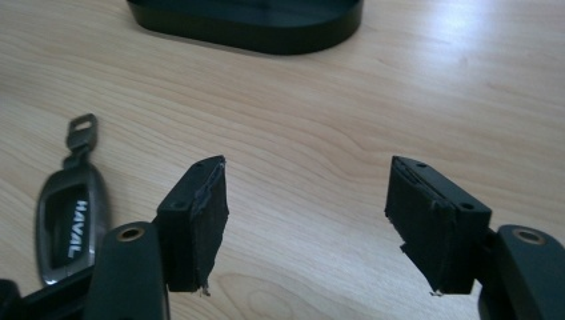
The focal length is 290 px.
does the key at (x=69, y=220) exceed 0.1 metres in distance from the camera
Yes.
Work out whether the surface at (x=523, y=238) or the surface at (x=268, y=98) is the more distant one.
The surface at (x=268, y=98).
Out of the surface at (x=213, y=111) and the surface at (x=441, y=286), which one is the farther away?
The surface at (x=213, y=111).
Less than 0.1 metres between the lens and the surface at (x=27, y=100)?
No.
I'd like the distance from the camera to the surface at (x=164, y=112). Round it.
About 0.25 metres.
